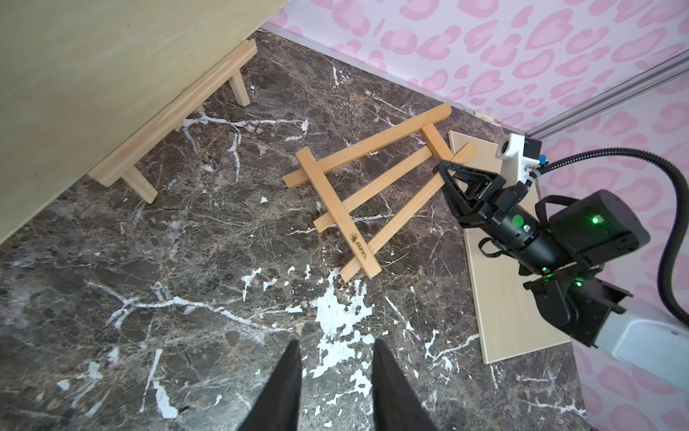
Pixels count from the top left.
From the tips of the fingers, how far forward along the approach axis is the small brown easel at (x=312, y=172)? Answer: Approximately 248 millimeters
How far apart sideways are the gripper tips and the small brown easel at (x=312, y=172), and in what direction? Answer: Left by 32 millimeters
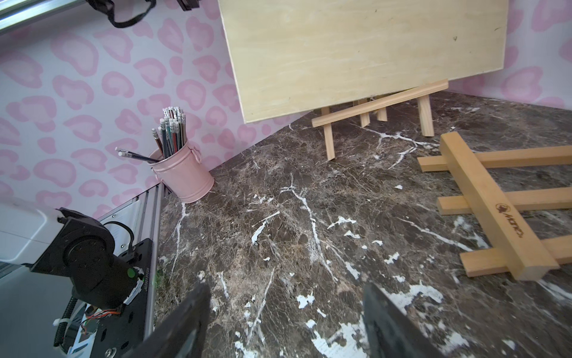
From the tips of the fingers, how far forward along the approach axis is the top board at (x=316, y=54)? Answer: Approximately 316 millimeters
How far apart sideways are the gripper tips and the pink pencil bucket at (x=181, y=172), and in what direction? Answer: Left by 221 millimeters
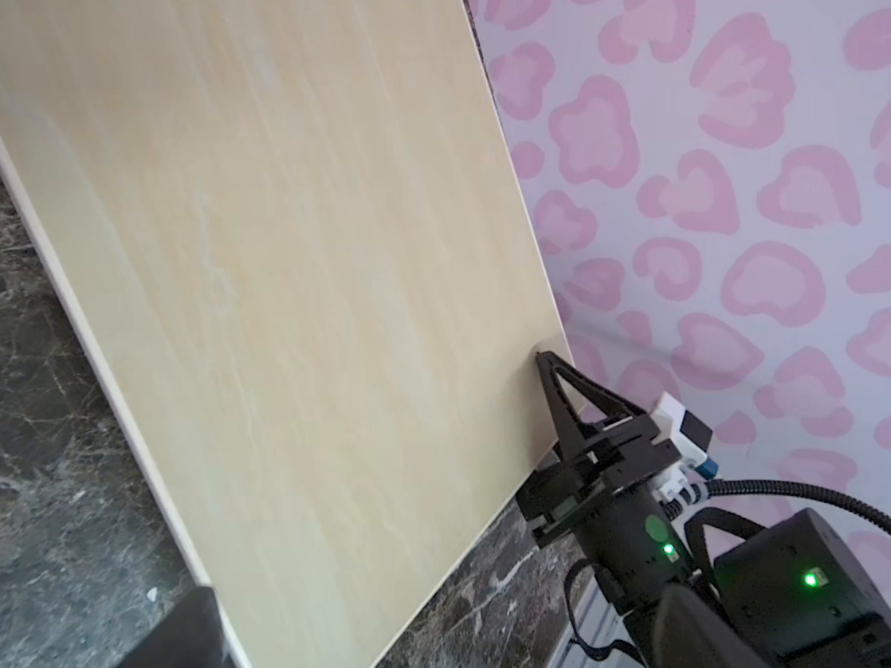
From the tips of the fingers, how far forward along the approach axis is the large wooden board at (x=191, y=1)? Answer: Approximately 213 millimeters
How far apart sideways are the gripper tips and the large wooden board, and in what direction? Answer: Left by 111 millimeters
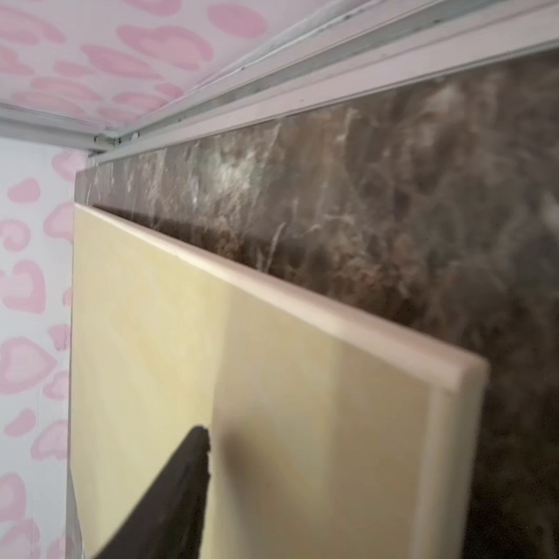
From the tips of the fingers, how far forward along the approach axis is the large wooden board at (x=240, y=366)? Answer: Approximately 7 millimeters
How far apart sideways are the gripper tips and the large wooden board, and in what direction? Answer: Left by 14 millimeters
